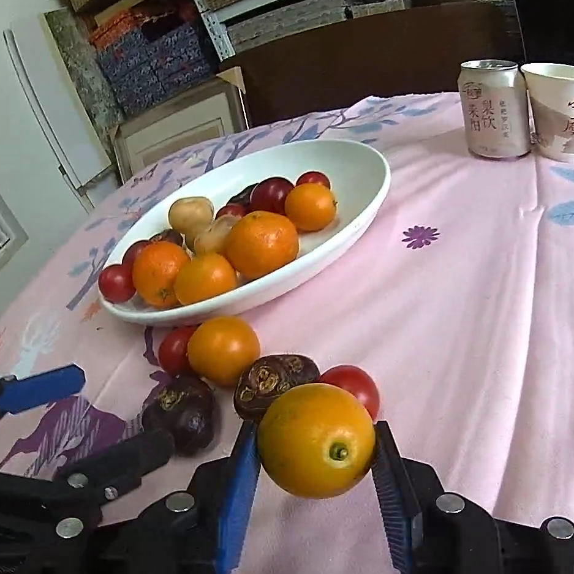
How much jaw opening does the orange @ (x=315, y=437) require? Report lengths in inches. 1.3 inches
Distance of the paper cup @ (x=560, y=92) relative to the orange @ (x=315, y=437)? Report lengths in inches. 12.5 inches
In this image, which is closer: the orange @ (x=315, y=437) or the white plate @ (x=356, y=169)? the orange
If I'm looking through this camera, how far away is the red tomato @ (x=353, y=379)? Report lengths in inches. 6.2 inches
